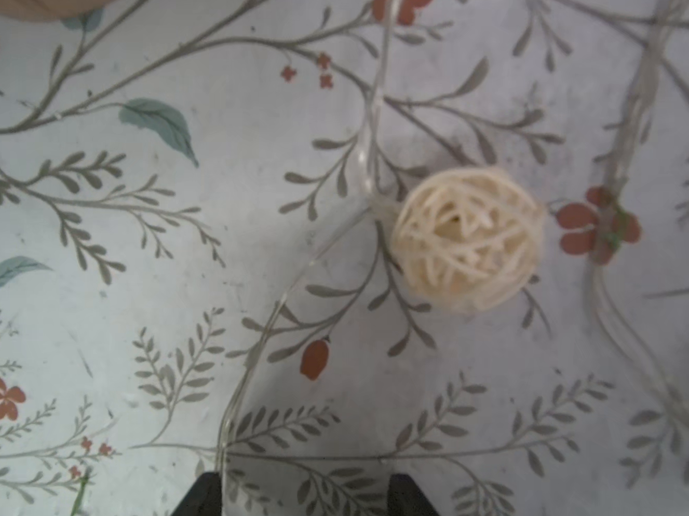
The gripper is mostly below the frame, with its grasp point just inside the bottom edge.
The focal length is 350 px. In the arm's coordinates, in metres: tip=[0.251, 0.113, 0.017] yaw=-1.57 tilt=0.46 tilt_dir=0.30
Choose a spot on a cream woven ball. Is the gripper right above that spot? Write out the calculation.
Cream woven ball: at (470, 224)
Spot straight below the gripper: (311, 478)
Gap right in the picture: about 0.035 m
Gap up in the picture: about 0.065 m
Picture right, in the arm's axes = (cos(yaw), sin(yaw)) = (cos(-1.57), sin(-1.57)) = (0.001, -1.000)
Picture up, in the arm's axes = (-sin(yaw), cos(yaw)) = (1.000, 0.001)
Move = gap right * picture right + gap up * picture up = 0.035 * (0.001, -1.000) + 0.065 * (1.000, 0.001) = (0.065, -0.035) m
New position = tip + move = (0.251, 0.113) + (0.065, -0.035) = (0.316, 0.078) m
Length of the move = sqrt(0.065^2 + (-0.035)^2) = 0.074 m
Lined up (within 0.02 m)? 0.074 >= 0.02, so no
